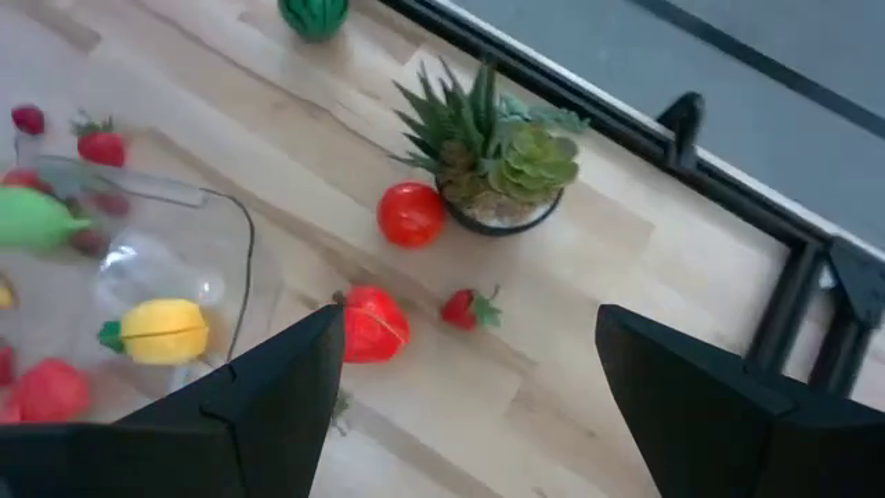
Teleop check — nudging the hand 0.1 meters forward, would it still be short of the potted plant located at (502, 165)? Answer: Yes
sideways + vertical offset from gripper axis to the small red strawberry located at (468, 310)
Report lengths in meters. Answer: 0.010 meters right, then 0.114 meters down
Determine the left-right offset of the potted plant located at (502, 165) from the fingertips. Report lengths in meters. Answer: 0.034 meters right
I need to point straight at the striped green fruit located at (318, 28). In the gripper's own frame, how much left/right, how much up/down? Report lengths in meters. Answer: 0.120 meters left, then 0.099 meters up
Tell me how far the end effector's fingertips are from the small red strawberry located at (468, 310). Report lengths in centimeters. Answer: Approximately 24.6 centimeters
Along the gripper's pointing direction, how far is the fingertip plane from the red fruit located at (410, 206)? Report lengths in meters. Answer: Approximately 0.247 meters
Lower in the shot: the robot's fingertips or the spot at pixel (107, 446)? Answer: The spot at pixel (107, 446)
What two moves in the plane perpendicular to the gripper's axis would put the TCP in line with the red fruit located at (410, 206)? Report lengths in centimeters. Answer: 3.5 centimeters left, then 3.8 centimeters down
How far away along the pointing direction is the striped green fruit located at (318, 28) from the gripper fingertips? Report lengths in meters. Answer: Approximately 0.346 meters
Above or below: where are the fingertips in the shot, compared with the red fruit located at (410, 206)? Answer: Below
